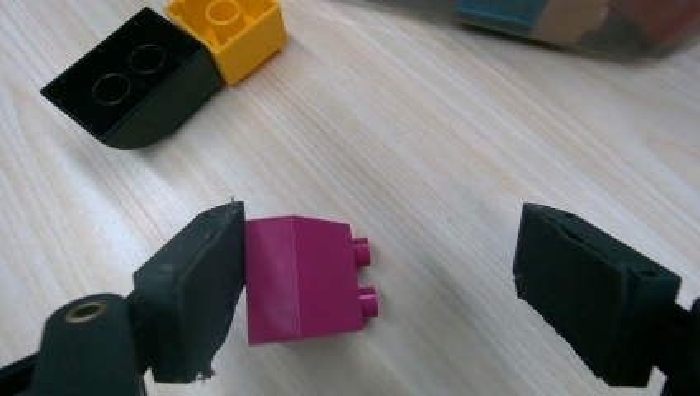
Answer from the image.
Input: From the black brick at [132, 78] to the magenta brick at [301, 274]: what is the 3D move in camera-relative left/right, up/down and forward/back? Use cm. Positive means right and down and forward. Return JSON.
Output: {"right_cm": 6.3, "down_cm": 6.3, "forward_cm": -2.8}
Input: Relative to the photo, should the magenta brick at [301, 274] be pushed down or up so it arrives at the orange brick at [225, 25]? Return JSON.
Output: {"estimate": "up"}
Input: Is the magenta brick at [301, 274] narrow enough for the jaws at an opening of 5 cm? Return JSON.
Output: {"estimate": true}
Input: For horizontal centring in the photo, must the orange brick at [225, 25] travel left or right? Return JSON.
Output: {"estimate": "right"}
